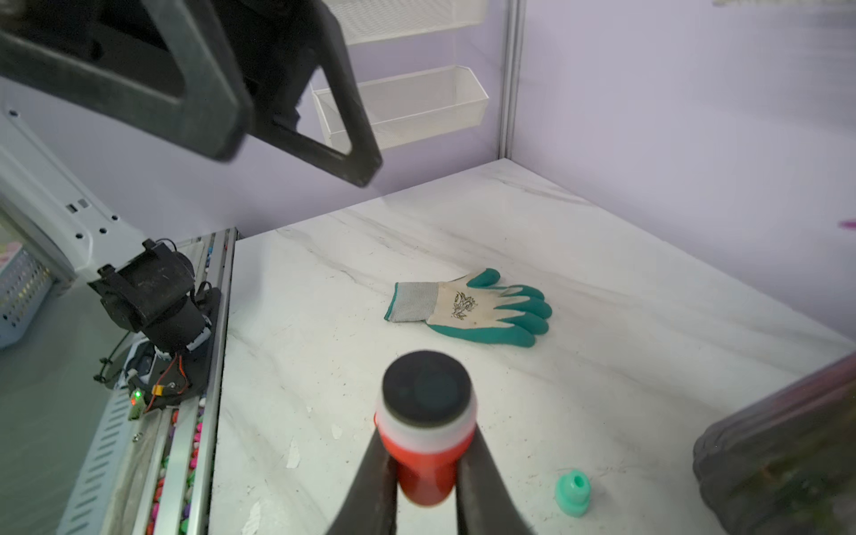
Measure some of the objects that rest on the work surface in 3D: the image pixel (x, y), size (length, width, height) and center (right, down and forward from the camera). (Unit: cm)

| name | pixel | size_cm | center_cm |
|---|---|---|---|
| teal plastic cap | [573, 489] | [2.1, 2.0, 3.7] | [12.2, 18.1, 26.0] |
| teal and white glove | [469, 307] | [22.0, 11.5, 2.6] | [5.6, 4.7, 43.8] |

